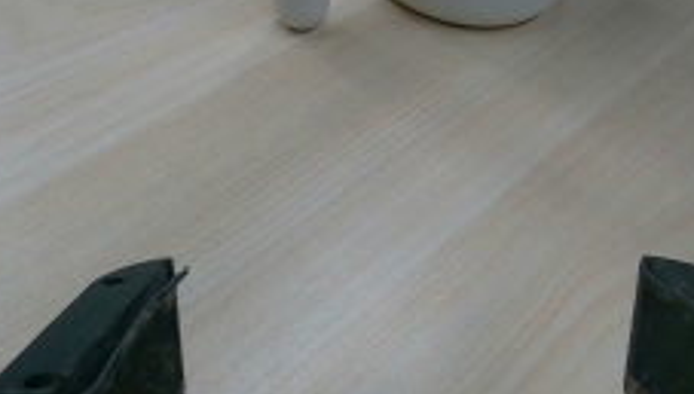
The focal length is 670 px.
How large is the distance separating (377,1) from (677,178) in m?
0.112

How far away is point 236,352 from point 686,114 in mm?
156

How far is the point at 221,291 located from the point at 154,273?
0.063m

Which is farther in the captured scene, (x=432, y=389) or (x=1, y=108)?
(x=1, y=108)

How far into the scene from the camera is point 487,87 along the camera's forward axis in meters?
0.207

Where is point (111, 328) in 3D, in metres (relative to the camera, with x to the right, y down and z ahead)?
(-0.027, 0.015, 0.076)

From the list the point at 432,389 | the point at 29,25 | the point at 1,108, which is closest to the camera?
the point at 432,389

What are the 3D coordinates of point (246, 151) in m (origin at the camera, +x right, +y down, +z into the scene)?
(-0.027, -0.012, 0.181)

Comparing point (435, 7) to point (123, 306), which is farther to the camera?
point (435, 7)

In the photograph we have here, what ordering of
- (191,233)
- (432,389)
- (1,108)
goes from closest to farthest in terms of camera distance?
1. (432,389)
2. (191,233)
3. (1,108)

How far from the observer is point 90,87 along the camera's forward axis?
193 millimetres

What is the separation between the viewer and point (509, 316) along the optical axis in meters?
0.154

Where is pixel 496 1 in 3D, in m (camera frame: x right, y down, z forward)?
(0.048, -0.062, 0.217)

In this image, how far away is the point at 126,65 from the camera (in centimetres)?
20.1

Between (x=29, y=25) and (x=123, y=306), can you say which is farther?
(x=29, y=25)

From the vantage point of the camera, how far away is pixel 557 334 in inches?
5.97

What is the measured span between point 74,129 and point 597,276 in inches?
5.60

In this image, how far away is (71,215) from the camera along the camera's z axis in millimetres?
163

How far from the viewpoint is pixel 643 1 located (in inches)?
9.71

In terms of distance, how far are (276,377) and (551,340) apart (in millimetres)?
63

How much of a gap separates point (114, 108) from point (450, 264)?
103 mm

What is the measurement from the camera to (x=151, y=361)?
0.275 feet

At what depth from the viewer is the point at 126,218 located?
164 mm
